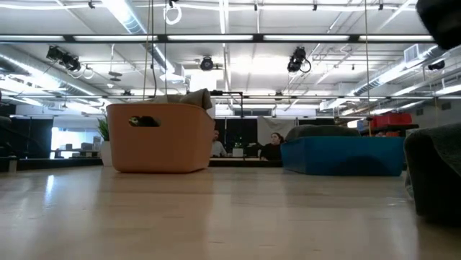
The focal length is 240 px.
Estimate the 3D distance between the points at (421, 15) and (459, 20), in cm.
4.8
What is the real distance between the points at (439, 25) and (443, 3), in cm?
1.7
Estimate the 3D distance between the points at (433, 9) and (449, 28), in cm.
3.3
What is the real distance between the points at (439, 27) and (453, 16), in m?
0.011
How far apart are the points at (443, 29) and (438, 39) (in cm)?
0.9
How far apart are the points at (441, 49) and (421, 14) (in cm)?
4.8
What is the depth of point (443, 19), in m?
0.177
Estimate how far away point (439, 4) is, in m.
0.179
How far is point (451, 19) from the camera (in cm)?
17.7
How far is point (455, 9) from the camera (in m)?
0.170
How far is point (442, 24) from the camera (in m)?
0.181
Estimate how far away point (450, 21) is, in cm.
18.9
